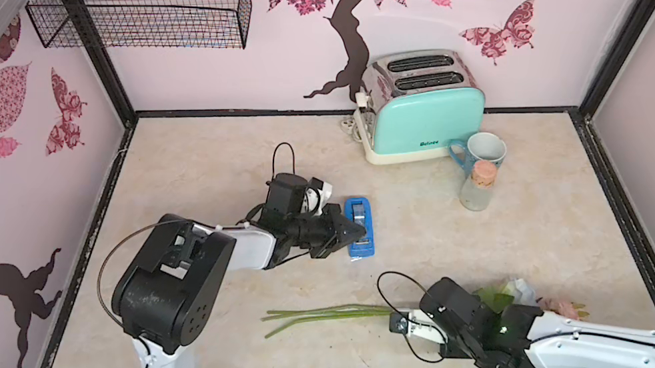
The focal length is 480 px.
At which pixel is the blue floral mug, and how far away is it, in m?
(488, 146), 1.058 m
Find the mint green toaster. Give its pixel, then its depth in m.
(411, 104), 1.004 m
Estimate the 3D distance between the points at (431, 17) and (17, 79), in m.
0.831
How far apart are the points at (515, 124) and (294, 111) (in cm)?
56.5
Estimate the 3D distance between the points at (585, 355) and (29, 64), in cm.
98.6
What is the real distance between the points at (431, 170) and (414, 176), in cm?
4.4
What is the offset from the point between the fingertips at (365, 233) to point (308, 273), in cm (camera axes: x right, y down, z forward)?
-11.2, 8.1, 1.9
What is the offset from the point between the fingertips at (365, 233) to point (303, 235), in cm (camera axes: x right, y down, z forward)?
-11.4, -1.2, -9.4
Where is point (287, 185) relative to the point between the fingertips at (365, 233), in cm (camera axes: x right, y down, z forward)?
-13.6, -10.2, -14.7
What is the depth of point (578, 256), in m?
0.982
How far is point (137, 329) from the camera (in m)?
0.549
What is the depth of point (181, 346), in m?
0.520
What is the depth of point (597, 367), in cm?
53.2
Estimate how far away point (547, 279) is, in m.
0.951
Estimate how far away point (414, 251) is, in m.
0.988
